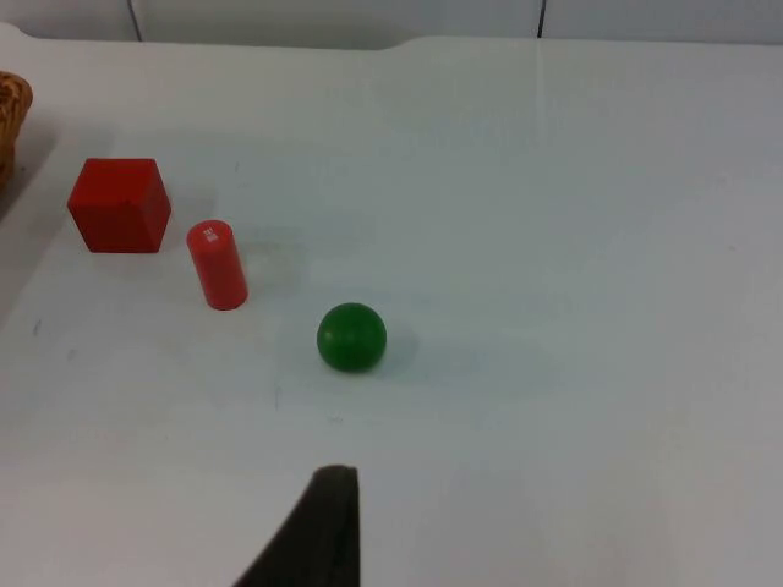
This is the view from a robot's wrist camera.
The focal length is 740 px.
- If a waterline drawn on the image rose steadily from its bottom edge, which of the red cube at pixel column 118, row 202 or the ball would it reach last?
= the red cube
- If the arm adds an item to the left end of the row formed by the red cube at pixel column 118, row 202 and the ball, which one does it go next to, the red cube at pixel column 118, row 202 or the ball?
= the red cube
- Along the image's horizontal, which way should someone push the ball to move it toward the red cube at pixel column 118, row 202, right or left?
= left
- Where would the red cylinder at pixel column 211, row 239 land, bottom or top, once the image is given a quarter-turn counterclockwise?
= bottom
